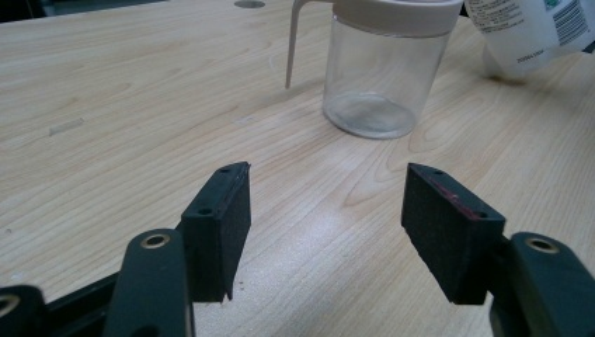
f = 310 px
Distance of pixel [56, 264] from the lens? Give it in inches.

5.5 inches

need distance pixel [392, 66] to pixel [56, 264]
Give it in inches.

8.2 inches

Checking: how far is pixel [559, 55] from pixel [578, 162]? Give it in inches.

4.7 inches

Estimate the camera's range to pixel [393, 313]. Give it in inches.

5.2 inches

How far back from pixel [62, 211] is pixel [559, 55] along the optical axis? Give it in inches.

4.5 inches

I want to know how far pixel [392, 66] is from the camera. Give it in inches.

7.5 inches

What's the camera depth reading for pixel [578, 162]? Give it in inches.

8.7 inches

